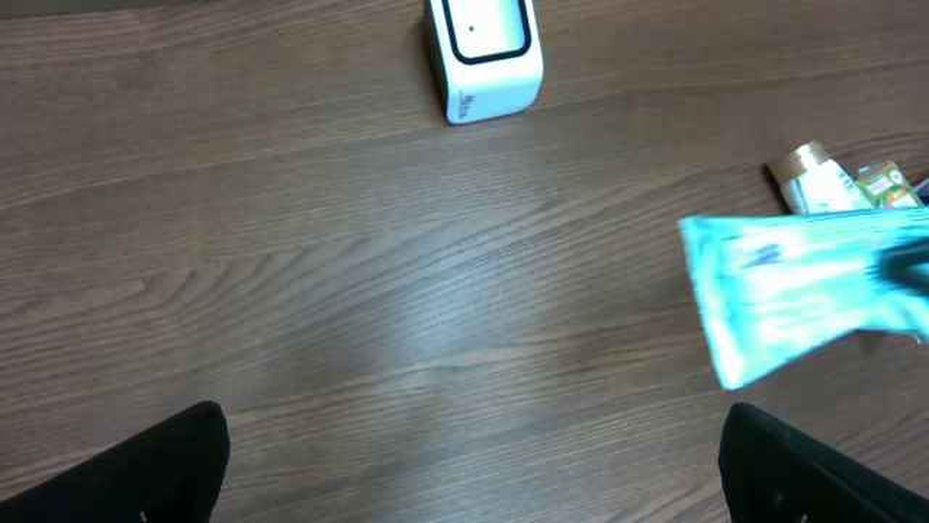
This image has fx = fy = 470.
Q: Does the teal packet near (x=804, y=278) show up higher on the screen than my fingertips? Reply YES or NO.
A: YES
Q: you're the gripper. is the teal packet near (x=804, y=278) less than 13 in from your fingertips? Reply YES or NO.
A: YES
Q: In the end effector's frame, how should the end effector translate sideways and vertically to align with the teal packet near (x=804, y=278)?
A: 6.8 in right; 1.6 in down
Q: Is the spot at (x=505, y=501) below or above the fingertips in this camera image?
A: below
